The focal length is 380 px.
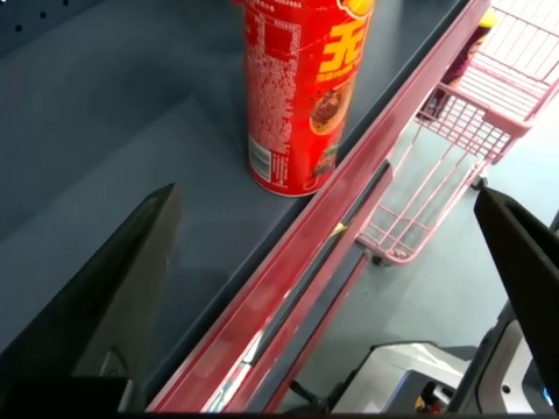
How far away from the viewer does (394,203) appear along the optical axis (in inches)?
53.00

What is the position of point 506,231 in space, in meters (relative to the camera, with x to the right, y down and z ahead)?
(0.068, 0.006, 0.109)

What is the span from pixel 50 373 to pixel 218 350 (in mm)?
170

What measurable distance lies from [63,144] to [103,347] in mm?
260

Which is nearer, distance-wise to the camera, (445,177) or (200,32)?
(200,32)

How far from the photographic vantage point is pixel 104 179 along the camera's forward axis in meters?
0.276

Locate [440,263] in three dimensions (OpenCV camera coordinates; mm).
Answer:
(562, 189, 1279)

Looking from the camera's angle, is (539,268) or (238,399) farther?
(238,399)

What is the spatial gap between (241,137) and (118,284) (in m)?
0.228

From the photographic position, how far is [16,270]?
24.0 centimetres

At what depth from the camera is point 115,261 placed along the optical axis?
3.59 inches

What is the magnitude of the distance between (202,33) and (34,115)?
0.162 meters

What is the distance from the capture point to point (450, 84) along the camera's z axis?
2.261 ft

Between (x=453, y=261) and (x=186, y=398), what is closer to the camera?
(x=186, y=398)

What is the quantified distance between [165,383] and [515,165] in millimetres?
1632

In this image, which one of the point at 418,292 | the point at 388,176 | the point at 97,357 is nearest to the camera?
the point at 97,357

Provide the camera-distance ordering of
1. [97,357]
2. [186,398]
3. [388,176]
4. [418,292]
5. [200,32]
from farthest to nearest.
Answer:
1. [418,292]
2. [388,176]
3. [200,32]
4. [186,398]
5. [97,357]

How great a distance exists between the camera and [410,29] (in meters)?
0.377

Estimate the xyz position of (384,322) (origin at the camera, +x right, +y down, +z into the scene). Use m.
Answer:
(0.331, 0.356, 1.160)

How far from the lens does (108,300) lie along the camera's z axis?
81 millimetres

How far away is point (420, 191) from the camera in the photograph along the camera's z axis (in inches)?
54.04

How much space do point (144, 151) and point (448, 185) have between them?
1.322 meters

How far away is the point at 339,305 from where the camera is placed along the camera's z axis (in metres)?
1.089
